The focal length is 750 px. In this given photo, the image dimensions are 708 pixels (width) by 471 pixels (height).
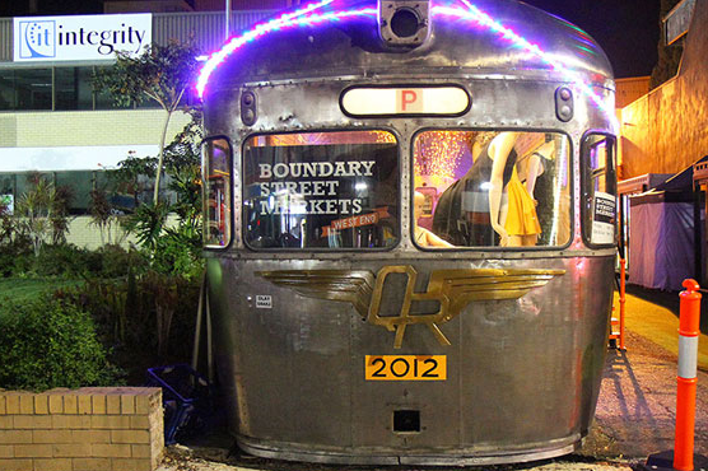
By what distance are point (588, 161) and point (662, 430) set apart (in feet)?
8.25

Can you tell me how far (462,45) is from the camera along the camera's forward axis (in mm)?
4523

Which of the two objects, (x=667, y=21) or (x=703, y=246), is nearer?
(x=703, y=246)

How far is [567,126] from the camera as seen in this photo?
454cm

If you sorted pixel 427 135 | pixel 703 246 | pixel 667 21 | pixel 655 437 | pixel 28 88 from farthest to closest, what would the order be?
1. pixel 28 88
2. pixel 667 21
3. pixel 703 246
4. pixel 655 437
5. pixel 427 135

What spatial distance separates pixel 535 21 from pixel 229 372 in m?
2.99

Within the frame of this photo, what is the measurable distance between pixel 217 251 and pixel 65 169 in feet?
68.4

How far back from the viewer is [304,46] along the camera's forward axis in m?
4.69

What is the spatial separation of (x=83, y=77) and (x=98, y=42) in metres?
1.29

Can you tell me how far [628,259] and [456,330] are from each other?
1470 centimetres

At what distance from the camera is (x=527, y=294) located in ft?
14.7

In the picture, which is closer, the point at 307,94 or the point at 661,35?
the point at 307,94

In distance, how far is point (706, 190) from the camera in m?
14.8

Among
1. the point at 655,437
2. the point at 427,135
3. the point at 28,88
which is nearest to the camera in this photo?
the point at 427,135

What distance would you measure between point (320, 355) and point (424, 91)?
172 centimetres

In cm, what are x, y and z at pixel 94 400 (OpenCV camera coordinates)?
(-162, 103, 485)

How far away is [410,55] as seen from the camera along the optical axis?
4528 millimetres

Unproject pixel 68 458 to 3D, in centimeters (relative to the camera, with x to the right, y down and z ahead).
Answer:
(-181, 142, 492)

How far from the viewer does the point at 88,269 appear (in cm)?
1924

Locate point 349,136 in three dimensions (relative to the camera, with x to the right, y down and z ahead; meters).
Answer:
(-0.02, -0.60, 4.58)

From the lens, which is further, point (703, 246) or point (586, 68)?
point (703, 246)

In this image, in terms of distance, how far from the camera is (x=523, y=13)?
4754 millimetres

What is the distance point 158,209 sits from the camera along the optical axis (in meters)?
12.9
